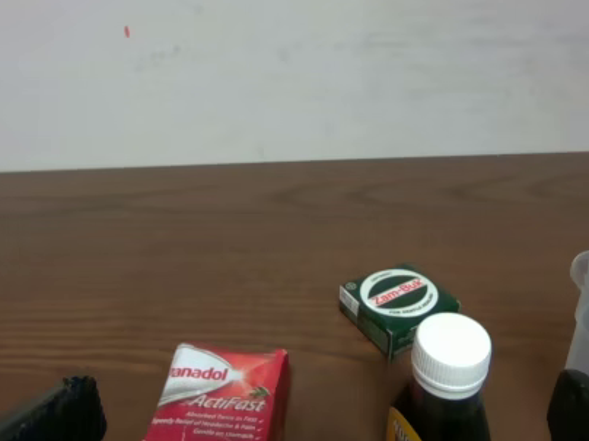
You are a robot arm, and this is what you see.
Work out how far pixel column 366, row 150 is from the camera's viewpoint. I need it in millimeters. A rough figure will do.
618 millimeters.
Distance of pixel column 15, row 355 from the lens? I need it in millimeters. A rough figure will do.
351 millimeters.
How far is pixel column 18, row 211 from me, looking through this camera? I need it in millimeters. A rough figure will do.
558 millimeters.
At what distance from the camera does pixel column 462, row 204 appear? I need it in millimeters. A rough figure will do.
504 millimeters.
Need to know if pixel column 357, row 2 is further from the camera than pixel column 61, row 168. (yes/no)
No.
Is pixel column 130, row 163 less than 400 millimeters out from the lens? (yes/no)
No.
